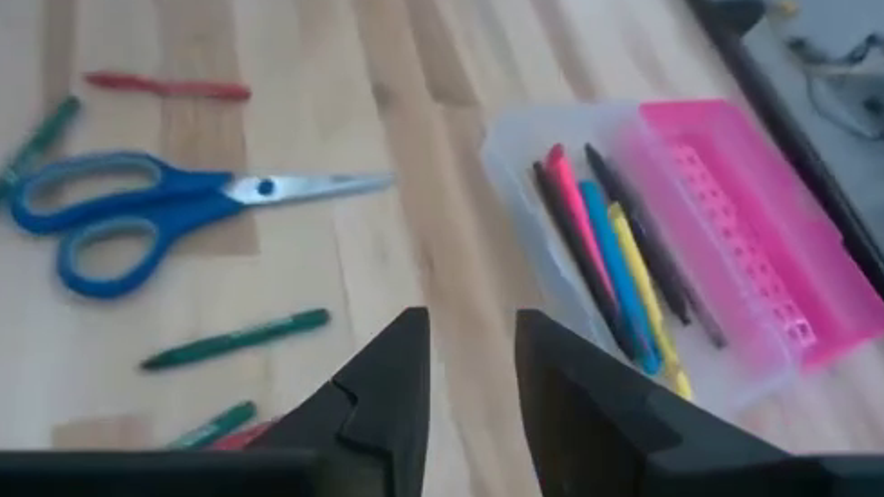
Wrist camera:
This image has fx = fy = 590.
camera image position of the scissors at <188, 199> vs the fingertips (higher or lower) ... higher
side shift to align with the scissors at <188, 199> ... left 12.8 cm
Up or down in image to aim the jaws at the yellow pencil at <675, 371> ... down
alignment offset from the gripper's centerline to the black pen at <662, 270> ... right 15.0 cm, then down 10.5 cm
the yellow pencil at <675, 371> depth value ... 34.8 cm
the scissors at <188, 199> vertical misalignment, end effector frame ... down 3.4 cm
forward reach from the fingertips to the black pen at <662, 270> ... 25.8 cm
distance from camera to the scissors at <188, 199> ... 29.8 cm
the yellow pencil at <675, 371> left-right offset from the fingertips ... right 14.2 cm
